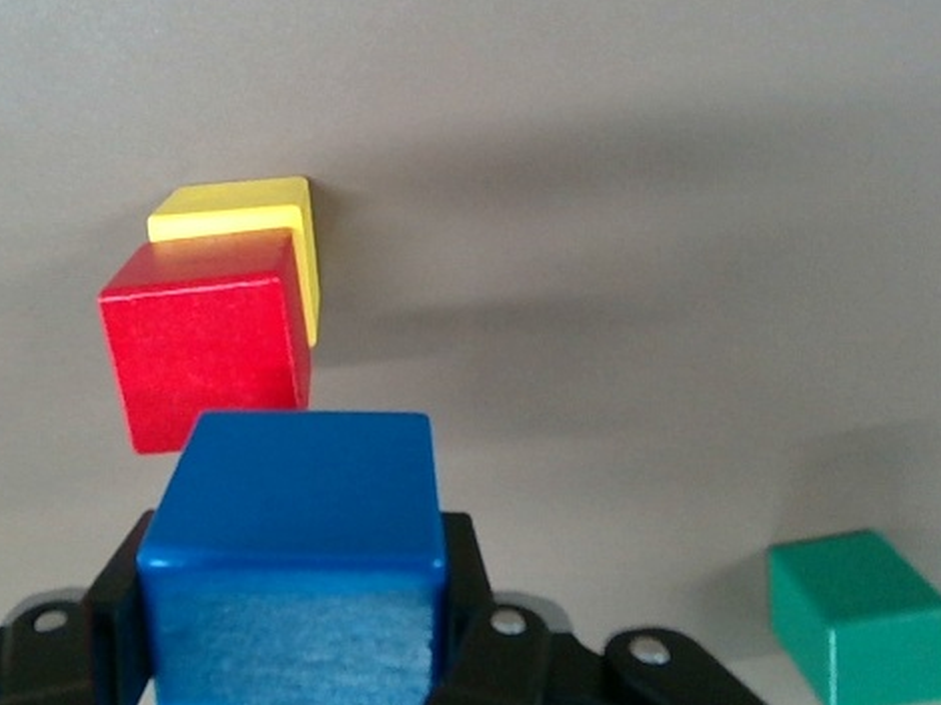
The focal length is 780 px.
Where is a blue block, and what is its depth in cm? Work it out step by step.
Location: (291, 555)
Edges: (143, 581), (443, 581)
Apparent size = 443 - 143 = 300 px
True size ~ 4.8 cm
Distance = focal length * true size / apparent size = 780 * 4.8 / 300 = 12.5 cm
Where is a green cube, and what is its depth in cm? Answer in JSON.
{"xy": [861, 621], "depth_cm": 30.2}
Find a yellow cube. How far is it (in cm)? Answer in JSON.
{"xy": [279, 201], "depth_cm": 25.2}
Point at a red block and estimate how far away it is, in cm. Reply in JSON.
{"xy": [203, 315], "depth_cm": 20.2}
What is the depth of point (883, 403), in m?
0.326
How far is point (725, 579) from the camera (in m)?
0.353
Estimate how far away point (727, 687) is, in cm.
9.9
